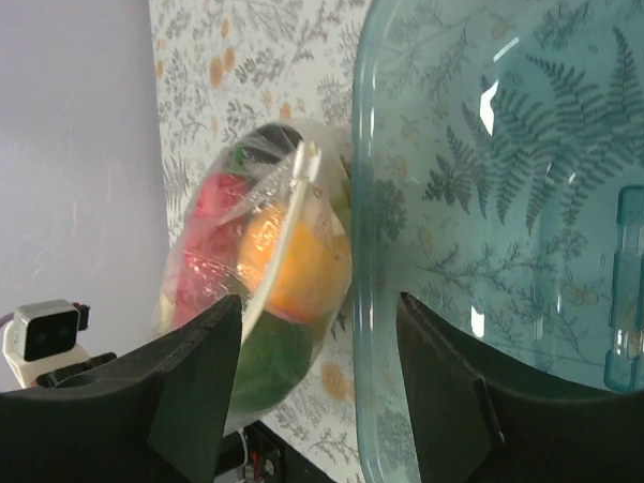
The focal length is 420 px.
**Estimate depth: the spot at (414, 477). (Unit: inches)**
13.6 inches

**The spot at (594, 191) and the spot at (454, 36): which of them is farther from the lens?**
the spot at (454, 36)

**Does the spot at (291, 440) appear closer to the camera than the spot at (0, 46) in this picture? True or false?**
true

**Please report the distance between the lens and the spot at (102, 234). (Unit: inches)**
29.0 inches

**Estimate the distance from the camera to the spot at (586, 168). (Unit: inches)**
8.8 inches

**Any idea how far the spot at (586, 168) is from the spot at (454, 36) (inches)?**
4.8 inches

